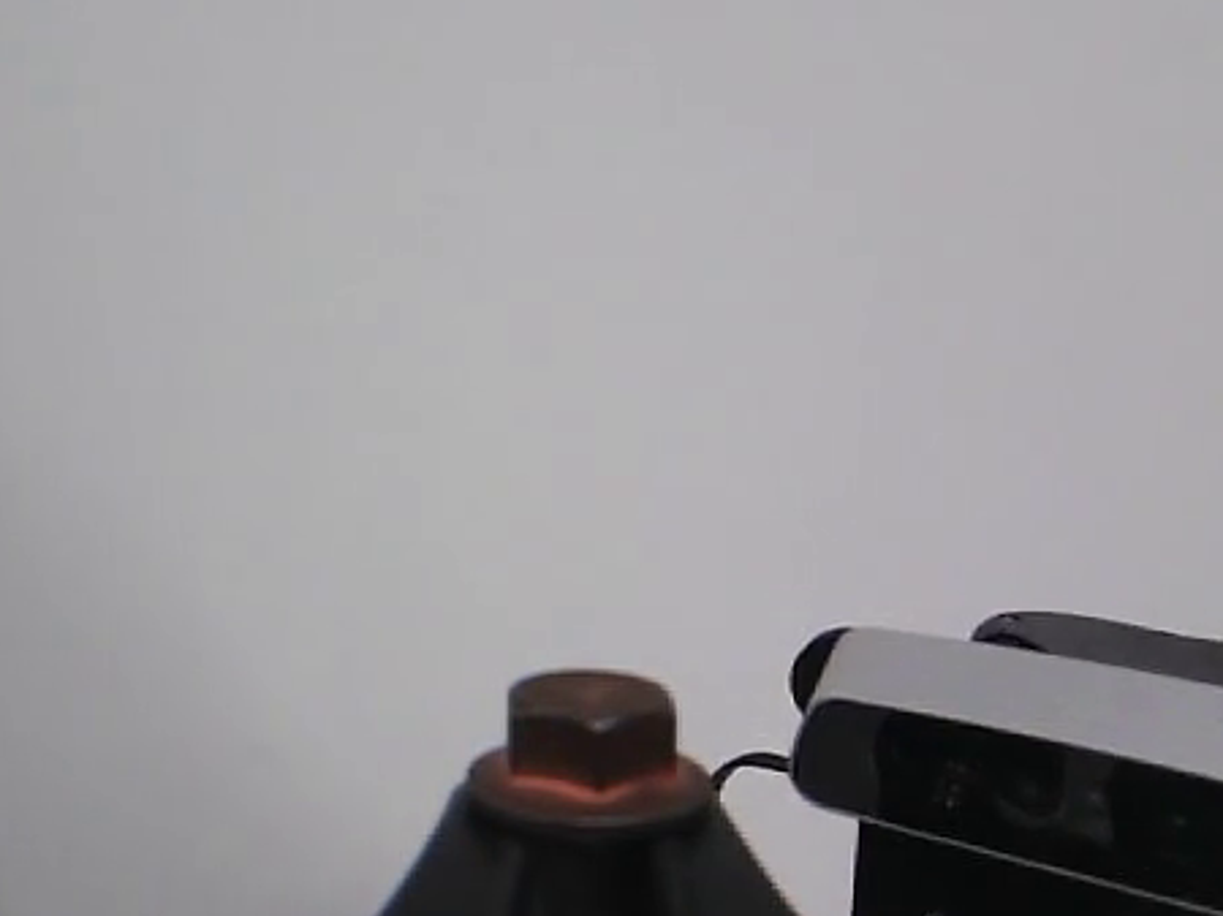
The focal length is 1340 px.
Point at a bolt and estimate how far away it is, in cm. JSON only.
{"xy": [596, 732], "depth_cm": 10.2}
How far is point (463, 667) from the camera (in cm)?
76.7
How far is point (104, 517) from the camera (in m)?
0.808
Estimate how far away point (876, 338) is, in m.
0.646
